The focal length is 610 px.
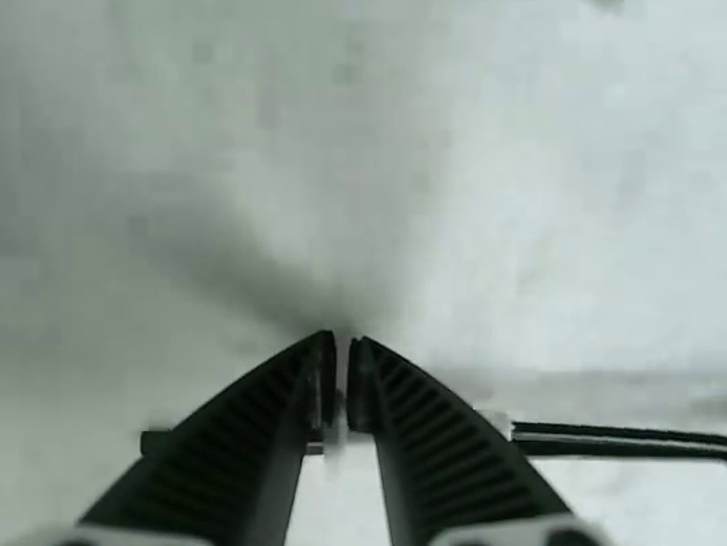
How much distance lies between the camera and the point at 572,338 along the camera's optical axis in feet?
0.407

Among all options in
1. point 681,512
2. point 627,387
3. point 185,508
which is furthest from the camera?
point 681,512

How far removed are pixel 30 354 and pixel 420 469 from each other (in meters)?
0.093

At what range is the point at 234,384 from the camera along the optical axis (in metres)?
0.110

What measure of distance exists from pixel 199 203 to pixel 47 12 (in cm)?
3.6

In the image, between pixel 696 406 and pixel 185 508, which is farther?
pixel 696 406

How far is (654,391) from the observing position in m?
0.131

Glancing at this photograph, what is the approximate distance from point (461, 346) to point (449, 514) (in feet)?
0.152

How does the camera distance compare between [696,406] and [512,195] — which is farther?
[696,406]

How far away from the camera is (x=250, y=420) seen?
0.102 meters

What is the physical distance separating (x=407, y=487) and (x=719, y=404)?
0.270 feet

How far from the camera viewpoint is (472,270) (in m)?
0.116

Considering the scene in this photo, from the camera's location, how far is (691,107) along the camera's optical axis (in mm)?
94

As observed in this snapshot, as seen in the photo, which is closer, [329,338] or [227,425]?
[227,425]

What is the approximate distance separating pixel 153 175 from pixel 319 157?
0.030 m

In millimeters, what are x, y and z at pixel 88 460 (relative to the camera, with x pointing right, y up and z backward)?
(-70, -48, -157)

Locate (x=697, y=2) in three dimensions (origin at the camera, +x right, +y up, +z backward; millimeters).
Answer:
(47, 38, -85)

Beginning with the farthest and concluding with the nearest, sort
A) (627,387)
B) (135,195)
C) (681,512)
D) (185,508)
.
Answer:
(681,512), (627,387), (135,195), (185,508)

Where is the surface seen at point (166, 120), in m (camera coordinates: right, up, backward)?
(-0.032, 0.025, -0.102)

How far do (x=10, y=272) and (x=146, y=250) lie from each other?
2.9 cm

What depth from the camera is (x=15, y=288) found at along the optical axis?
12.5 centimetres

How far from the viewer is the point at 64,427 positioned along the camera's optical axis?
0.150 meters

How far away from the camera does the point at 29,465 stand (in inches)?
6.27
